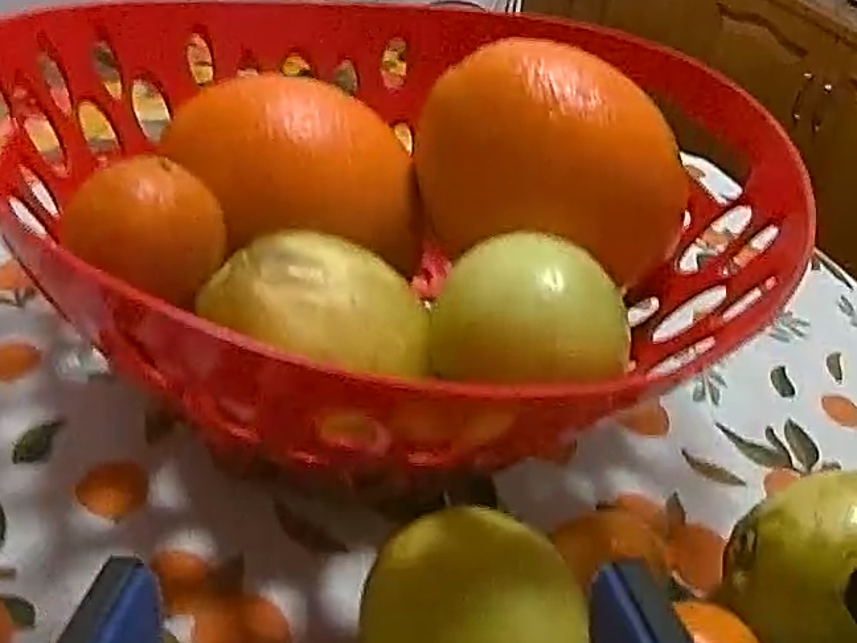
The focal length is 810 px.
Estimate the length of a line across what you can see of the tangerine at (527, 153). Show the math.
Actual size ≈ 8.4 cm
Opposite edges: (416, 132), (690, 186)
Size in pixels = √((690 - 416)² + (186 - 132)²) = 279 px
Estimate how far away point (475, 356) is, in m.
0.187
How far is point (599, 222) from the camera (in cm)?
21.9
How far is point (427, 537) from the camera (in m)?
0.169
